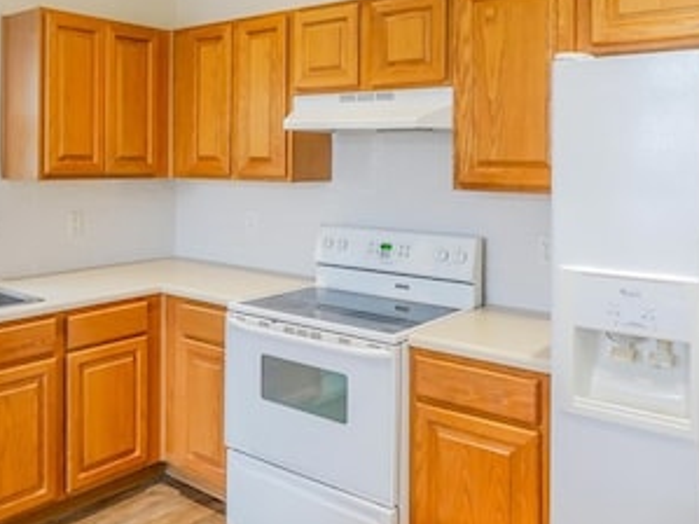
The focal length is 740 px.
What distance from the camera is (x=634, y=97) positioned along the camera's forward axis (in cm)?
205

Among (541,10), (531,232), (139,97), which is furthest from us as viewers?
(139,97)

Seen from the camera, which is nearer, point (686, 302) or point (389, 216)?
point (686, 302)

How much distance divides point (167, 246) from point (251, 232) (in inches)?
24.7

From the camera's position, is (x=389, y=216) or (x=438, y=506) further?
(x=389, y=216)

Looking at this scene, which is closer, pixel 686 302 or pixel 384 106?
pixel 686 302

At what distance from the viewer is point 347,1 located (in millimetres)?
3010

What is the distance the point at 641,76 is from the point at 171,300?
213 centimetres

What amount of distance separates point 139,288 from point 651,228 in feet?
6.87

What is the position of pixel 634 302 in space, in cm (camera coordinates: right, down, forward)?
(73, 9, 209)

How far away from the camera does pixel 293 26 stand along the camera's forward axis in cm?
314

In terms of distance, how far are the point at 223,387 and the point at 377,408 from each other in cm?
81

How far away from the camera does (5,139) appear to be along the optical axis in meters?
3.21

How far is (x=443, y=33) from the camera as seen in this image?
2732 millimetres

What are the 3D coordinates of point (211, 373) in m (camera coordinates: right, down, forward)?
(-0.60, 0.46, 3.19)

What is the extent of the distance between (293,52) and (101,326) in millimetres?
1449

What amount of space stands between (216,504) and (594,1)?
2.52m

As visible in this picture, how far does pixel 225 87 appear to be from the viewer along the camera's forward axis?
343 centimetres

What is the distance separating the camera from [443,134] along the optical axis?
312cm

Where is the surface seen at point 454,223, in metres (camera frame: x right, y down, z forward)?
(0.42, -0.17, 3.14)

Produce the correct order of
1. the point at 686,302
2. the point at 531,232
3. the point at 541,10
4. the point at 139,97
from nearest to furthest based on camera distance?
1. the point at 686,302
2. the point at 541,10
3. the point at 531,232
4. the point at 139,97

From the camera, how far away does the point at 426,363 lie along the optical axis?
2590 mm

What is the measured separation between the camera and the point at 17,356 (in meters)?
2.77
